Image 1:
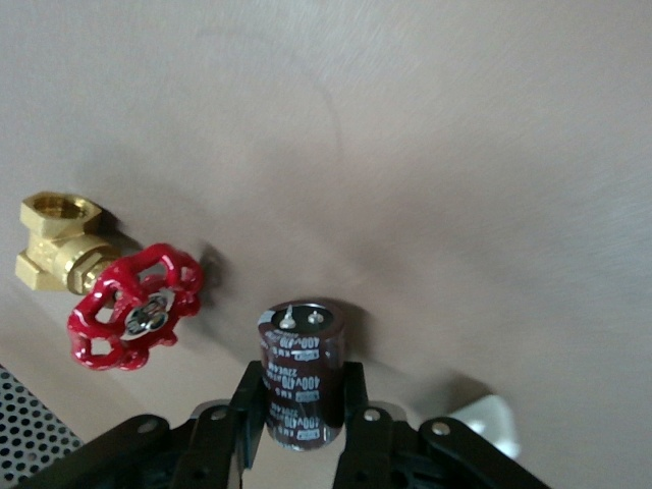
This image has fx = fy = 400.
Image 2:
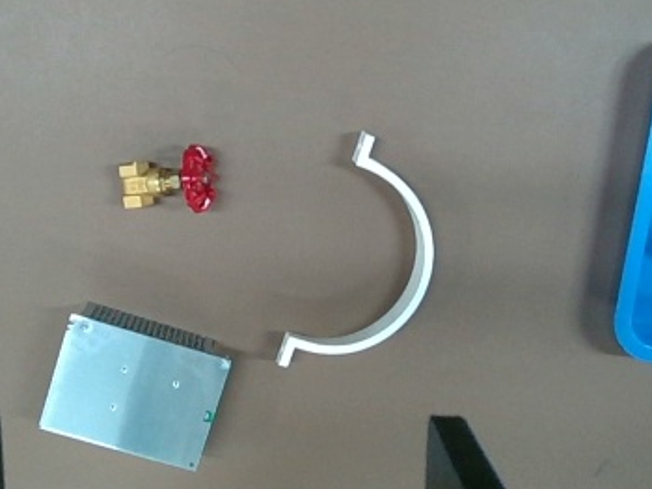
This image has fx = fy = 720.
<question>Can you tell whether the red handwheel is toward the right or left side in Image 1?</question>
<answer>left</answer>
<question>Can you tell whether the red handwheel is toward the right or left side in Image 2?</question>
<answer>left</answer>
